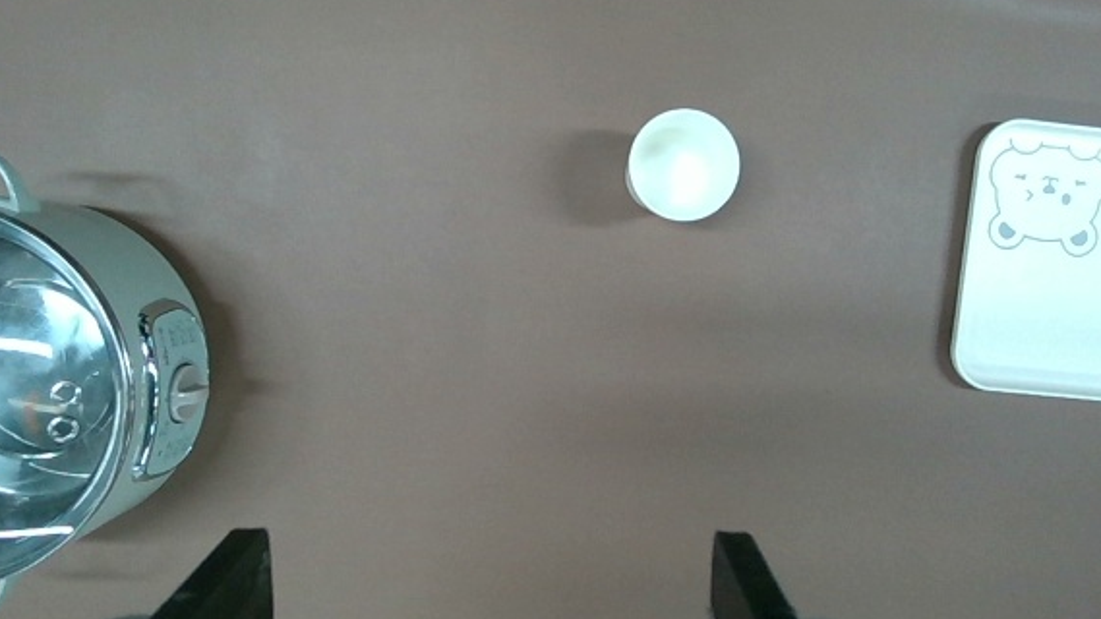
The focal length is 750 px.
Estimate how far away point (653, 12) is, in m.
0.594
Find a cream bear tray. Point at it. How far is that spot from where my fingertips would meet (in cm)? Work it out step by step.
Where the fingertips would meet: pixel (491, 572), depth ≈ 16.4 cm
Cream bear tray: pixel (1055, 294), depth ≈ 61.5 cm
Ahead = object depth - fingertip depth = 61.5 - 16.4 = 45.1 cm
Right of the fingertips ≈ 43.8 cm
Down from the fingertips ≈ -5.7 cm
Total distance = √(ahead² + right² + down²) = √(45.1² + 43.8² + (-5.7)²) = 63.1 cm
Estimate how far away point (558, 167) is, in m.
0.598
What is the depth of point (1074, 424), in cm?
62.4
